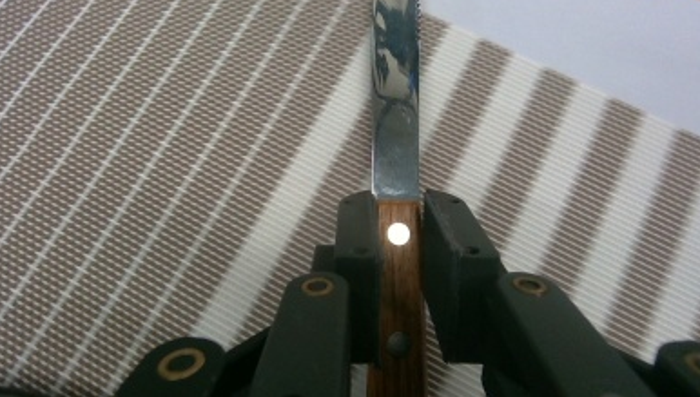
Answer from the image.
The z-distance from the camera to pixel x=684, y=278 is 11.0 centimeters.
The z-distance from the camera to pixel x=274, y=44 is 13.0 centimeters.
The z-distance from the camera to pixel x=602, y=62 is 12.7 centimeters.
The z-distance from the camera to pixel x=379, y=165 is 9.5 centimeters.
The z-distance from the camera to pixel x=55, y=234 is 11.7 centimeters.
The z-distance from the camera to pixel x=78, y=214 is 11.8 centimeters.
